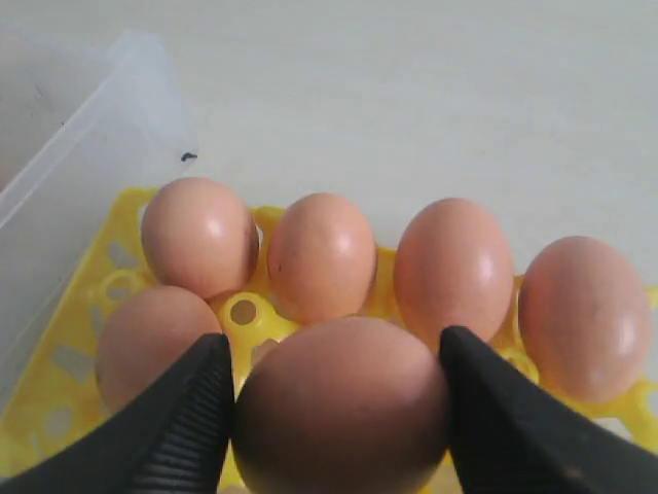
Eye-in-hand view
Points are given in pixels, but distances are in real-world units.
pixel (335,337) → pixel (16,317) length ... 17 centimeters
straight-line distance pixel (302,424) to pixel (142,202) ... 16 centimeters
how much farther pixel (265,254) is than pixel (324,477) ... 13 centimeters
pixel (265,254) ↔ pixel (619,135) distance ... 22 centimeters
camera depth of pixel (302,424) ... 8 centimeters
